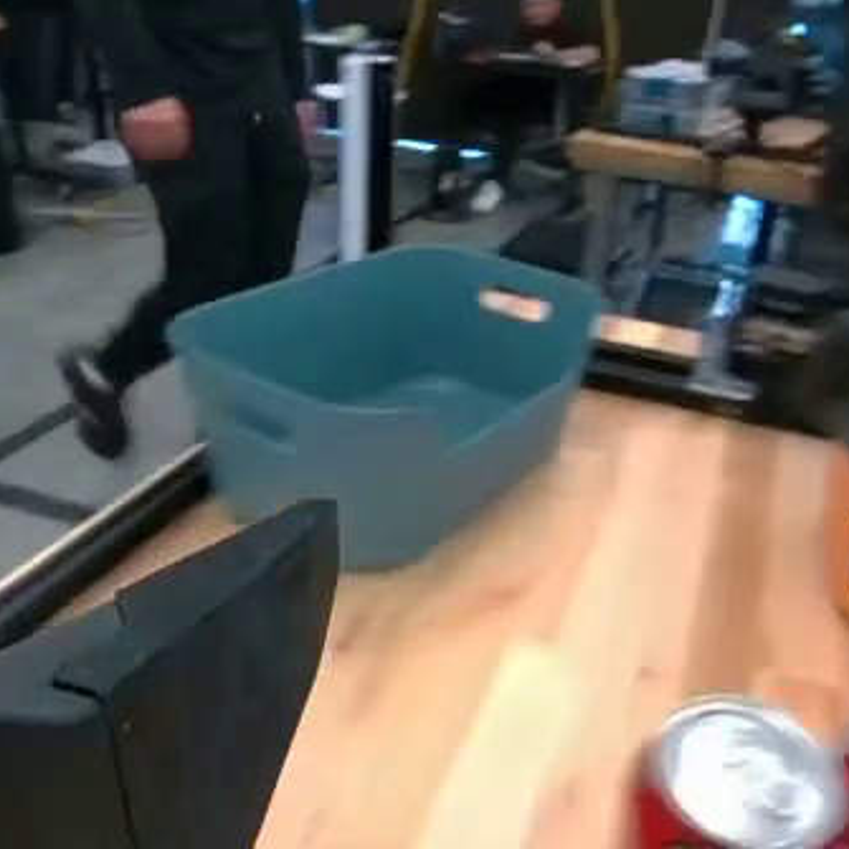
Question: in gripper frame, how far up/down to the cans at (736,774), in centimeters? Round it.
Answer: down 13 centimeters

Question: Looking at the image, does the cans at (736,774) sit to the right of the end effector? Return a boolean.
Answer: true

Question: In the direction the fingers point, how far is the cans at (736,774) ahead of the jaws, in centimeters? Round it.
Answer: 10 centimeters

